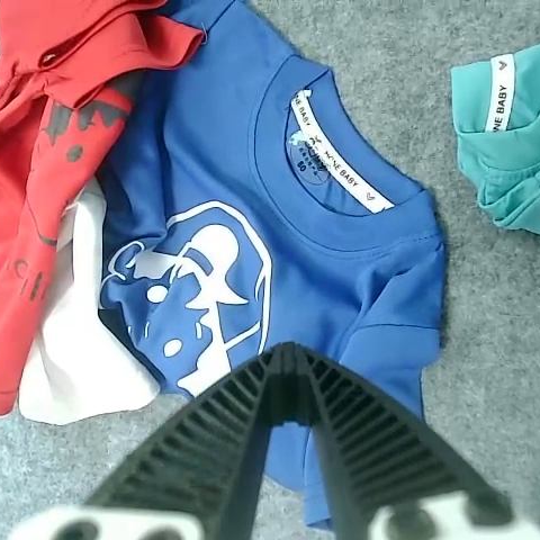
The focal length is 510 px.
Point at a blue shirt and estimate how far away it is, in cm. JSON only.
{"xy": [243, 250], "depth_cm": 29.1}
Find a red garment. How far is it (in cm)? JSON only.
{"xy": [41, 137], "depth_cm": 29.6}
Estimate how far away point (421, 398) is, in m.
0.269
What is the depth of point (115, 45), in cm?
28.5
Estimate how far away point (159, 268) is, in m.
0.310
